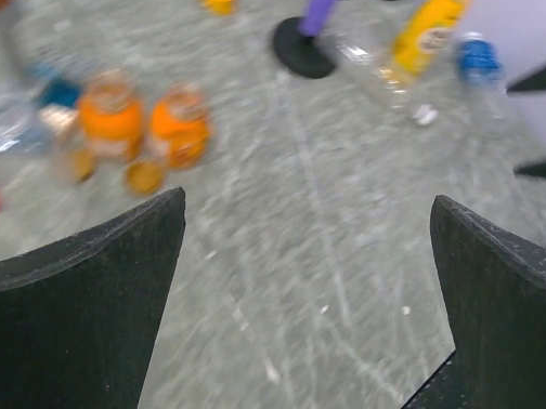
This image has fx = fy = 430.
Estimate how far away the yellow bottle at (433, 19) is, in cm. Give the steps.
Physical size ~ 5.5 cm
Opposite edges: (419, 8), (450, 32)
Size in pixels = sqrt((450 - 419)**2 + (32 - 8)**2) = 39 px
Depth = focal length * physical size / size in pixels = 430 * 5.5 / 39 = 60.6 cm
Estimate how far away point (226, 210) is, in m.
0.503
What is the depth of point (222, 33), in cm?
63.1
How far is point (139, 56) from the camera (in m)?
0.562
